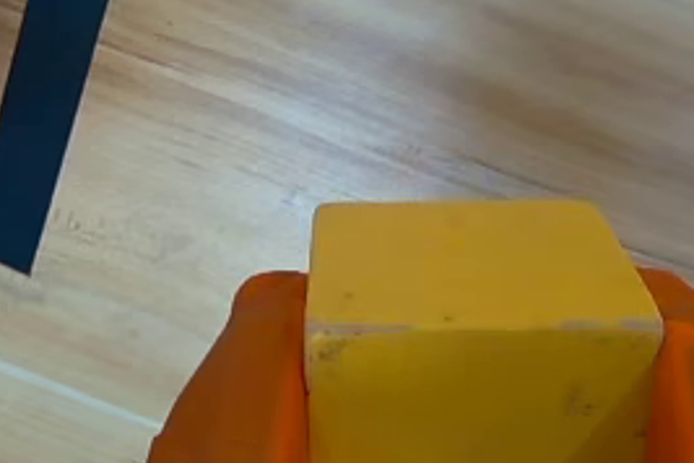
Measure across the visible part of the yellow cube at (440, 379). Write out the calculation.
True size ~ 4.2 cm
Endpoints: (307, 382), (650, 376)
Apparent size = sqrt((650 - 307)**2 + (382 - 376)**2) = 343 px
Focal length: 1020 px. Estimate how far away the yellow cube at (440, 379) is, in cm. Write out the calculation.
Depth = focal length * true size / apparent size = 1020 * 4.2 / 343 = 12.5 cm
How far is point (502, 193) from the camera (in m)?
0.259
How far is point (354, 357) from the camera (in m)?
0.122
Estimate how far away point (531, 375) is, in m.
0.123
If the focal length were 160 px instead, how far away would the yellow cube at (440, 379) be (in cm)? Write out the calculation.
Depth = focal length * true size / apparent size = 160 * 4.2 / 343 = 2.0 cm
